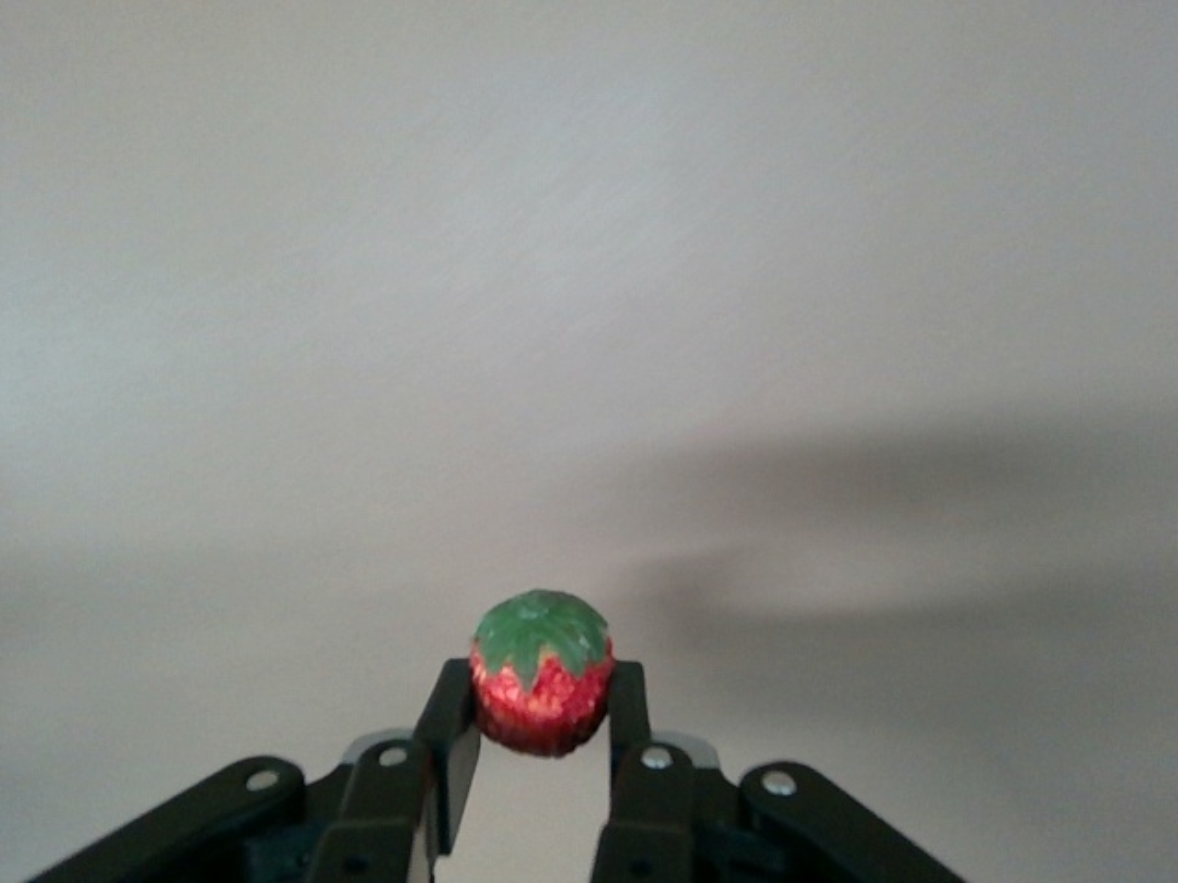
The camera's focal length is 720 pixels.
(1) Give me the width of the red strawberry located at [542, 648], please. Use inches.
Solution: 1.1 in
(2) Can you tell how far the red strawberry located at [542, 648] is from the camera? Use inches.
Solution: 5.6 in
